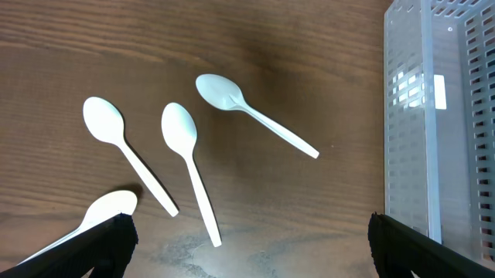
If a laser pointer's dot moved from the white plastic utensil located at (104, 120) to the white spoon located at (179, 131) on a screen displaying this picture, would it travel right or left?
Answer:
Right.
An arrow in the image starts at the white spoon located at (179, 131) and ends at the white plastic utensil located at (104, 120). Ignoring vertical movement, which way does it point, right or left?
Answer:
Left.
